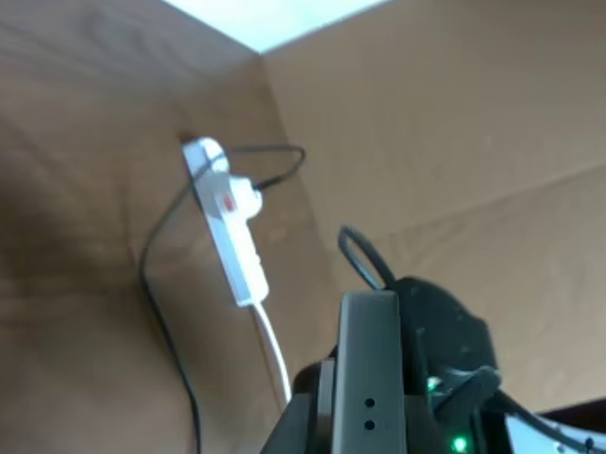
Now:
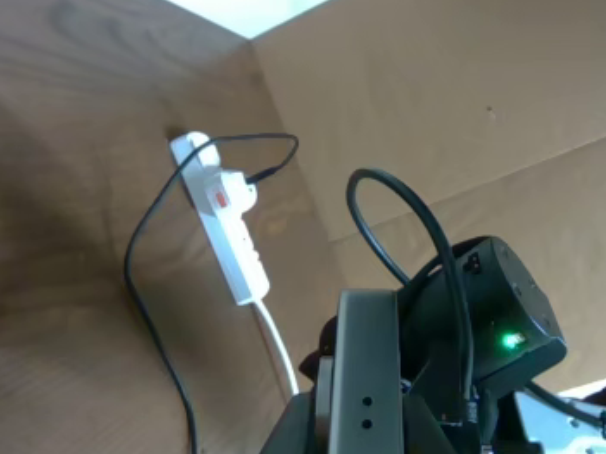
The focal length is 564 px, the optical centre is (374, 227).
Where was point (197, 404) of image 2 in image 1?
[202, 397]
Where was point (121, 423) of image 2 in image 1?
[125, 408]
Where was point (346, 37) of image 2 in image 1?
[353, 56]
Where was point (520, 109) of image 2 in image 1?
[516, 135]
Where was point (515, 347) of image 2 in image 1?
moved
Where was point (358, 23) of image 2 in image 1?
[365, 44]
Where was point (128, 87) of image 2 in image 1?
[146, 92]
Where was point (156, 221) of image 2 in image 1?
[165, 221]
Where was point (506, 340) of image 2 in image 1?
moved
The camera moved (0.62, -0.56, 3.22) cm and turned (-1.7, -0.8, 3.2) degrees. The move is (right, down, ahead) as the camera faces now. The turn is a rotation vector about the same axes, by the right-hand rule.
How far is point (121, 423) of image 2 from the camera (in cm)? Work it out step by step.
In image 1: (125, 408)
Lens distortion: small
Corrected for the turn = (125, 408) rotated by (1.7, 0.8, -3.2) degrees = (146, 402)
Disparity in x = 146 - 121 = 25 px
Pixels from centre = 146 - 374 = -228 px
Depth = (focal length * move right - pixels from centre * move ahead) / disparity = (564 * 0.62 - (-228) * 3.22) / 25 = (349.68 - (-734.16)) / 25 = 1083.84 / 25 = 43.4 cm
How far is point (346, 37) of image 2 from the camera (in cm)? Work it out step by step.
In image 1: (353, 56)
Lens distortion: small
Corrected for the turn = (353, 56) rotated by (1.7, 0.8, -3.2) degrees = (351, 39)
Disparity in x = 351 - 346 = 5 px, too small to triangulate
Estimated depth ~ 101.4 cm
